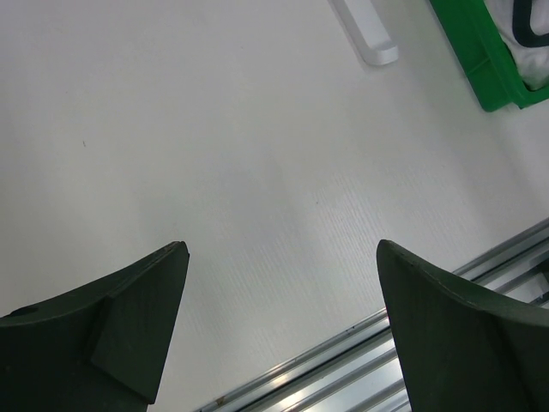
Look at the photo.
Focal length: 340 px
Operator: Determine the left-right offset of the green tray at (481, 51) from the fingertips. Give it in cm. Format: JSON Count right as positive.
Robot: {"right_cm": 21.1}
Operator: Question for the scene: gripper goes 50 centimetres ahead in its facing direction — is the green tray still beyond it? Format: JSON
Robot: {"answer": false}
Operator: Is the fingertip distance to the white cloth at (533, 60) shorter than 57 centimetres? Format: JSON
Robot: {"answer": true}
